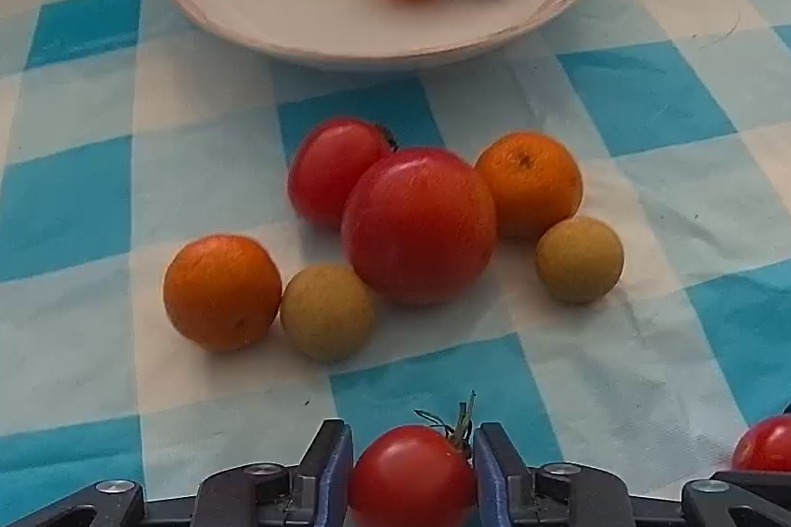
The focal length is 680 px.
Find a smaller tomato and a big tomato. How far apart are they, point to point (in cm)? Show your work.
Smaller tomato: at (784, 441), depth ~ 14.7 cm
Big tomato: at (420, 212), depth ~ 17.5 cm
Offset across the image ~ 10.6 cm
Depth offset = 17.5 - 14.7 = 2.8 cm
Distance = sqrt(offset across the image**2 + depth offset**2) = sqrt(10.6**2 + 2.8**2) = 11.0 cm
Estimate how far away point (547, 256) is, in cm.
18.9
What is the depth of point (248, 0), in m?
0.262
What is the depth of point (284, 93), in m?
0.247
